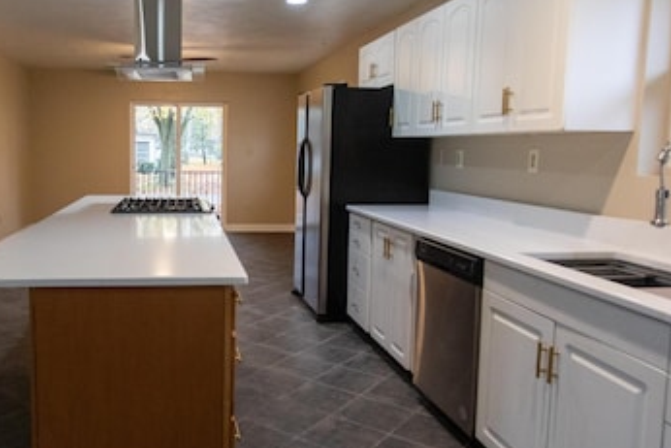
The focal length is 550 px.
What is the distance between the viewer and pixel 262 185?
8.28m

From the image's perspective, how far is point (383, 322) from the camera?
11.3 ft

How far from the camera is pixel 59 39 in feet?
17.1

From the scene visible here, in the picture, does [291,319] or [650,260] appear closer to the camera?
[650,260]

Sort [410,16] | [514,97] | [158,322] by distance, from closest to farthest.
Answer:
1. [158,322]
2. [514,97]
3. [410,16]

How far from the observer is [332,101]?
3.94 meters

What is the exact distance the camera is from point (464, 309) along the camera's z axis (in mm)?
2537

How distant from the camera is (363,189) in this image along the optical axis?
407cm

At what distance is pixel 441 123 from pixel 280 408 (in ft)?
6.20

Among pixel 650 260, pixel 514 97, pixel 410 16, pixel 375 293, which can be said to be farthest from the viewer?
pixel 410 16

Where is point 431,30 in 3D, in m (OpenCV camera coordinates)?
(0.56, -1.20, 3.54)

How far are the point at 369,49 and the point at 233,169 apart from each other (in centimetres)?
409

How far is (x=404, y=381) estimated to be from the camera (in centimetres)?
322

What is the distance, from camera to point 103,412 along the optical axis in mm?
1636

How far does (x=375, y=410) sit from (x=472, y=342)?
26.2 inches

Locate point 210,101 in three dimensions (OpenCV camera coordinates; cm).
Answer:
(-187, -181, 783)

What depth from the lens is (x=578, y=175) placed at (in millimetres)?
2843

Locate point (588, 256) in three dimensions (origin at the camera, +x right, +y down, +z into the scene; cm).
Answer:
(97, 13, 244)

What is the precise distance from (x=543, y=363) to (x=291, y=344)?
1879 millimetres

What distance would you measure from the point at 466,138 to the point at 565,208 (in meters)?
1.02

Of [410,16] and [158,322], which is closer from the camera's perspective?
[158,322]

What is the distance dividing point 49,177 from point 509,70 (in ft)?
22.2

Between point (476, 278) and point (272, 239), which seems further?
point (272, 239)
